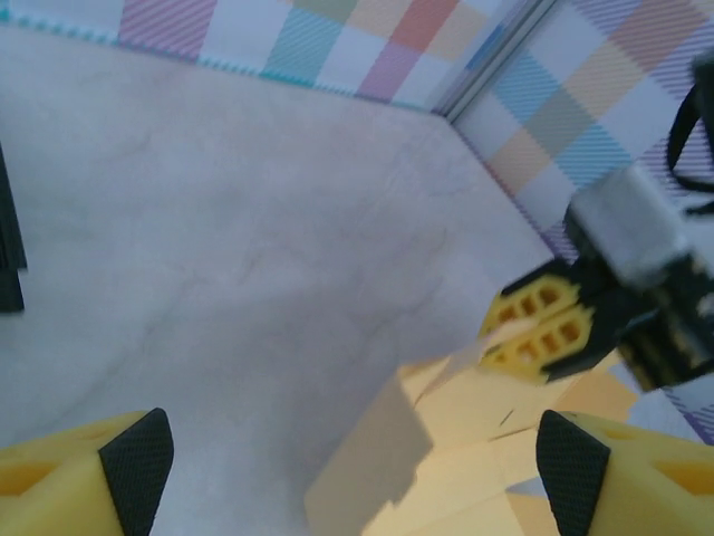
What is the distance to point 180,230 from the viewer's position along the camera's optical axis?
12.84 inches

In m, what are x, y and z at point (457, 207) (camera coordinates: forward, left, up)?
(0.612, -0.150, 0.087)

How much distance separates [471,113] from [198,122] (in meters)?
0.600

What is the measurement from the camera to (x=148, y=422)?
83 millimetres

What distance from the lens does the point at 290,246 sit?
0.381 meters

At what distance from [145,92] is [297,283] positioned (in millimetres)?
230

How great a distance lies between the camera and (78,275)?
26.4 centimetres

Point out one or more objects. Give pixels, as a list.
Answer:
- paper box (446, 448)

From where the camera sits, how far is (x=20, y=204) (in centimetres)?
27.1

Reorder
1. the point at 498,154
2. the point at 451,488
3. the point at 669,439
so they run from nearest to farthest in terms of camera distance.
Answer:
1. the point at 669,439
2. the point at 451,488
3. the point at 498,154

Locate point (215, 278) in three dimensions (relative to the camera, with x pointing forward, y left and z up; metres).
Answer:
(0.318, 0.098, -0.007)

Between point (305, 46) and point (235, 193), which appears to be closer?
point (235, 193)

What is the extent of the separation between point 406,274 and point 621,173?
0.287 meters

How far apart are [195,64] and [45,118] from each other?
0.196 metres

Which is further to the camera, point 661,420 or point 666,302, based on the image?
point 661,420

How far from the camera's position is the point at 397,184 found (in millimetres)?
555

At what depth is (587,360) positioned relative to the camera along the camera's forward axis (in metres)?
0.212

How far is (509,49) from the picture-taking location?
2.490ft
